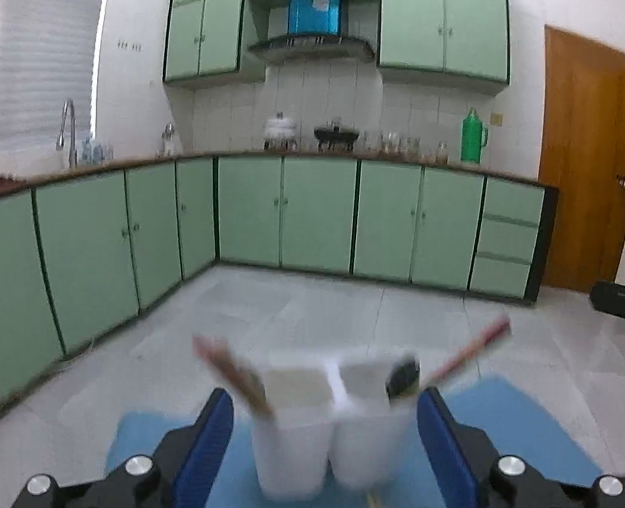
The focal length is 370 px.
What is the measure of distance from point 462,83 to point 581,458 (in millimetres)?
2314

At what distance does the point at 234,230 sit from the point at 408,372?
221.6 cm

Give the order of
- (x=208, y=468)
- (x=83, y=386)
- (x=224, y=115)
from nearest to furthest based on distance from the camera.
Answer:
(x=208, y=468) → (x=83, y=386) → (x=224, y=115)

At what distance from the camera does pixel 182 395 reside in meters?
1.155

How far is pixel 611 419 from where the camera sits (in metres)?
0.966

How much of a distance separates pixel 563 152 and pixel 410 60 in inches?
52.45

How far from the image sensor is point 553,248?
92.58 inches

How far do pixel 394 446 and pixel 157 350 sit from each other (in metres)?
1.372

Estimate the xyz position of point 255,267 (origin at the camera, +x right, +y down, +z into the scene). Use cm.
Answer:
(-39.3, 8.6, 250.2)

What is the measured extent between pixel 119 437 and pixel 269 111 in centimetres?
267.6

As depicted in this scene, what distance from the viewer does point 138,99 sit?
215.7 centimetres

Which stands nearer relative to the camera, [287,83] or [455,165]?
[455,165]

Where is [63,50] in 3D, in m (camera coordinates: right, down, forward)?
(-1.385, -1.203, 1.444)

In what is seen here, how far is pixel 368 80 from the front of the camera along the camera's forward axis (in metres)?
2.427

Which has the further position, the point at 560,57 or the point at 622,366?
the point at 560,57

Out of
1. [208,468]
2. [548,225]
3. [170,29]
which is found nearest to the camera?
[208,468]

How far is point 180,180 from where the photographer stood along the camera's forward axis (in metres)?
1.958

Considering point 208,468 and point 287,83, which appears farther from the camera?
point 287,83

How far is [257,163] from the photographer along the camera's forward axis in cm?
224.0

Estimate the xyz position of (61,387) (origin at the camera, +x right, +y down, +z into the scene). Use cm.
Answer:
(-98.7, 47.6, 109.9)

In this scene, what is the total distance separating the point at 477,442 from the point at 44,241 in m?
1.477

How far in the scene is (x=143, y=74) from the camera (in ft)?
7.041

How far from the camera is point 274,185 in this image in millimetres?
2248
